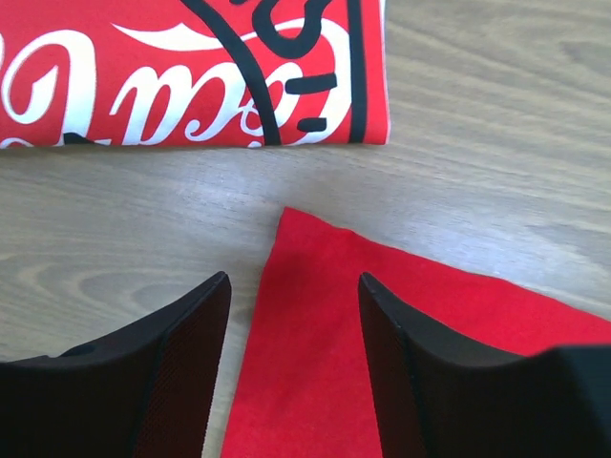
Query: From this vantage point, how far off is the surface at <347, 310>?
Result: Estimated at 189 mm.
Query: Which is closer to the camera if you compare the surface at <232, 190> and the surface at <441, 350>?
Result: The nearer one is the surface at <441, 350>.
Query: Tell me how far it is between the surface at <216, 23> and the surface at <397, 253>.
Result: My estimate is 131 mm.
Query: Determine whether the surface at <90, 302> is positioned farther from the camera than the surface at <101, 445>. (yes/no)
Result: yes
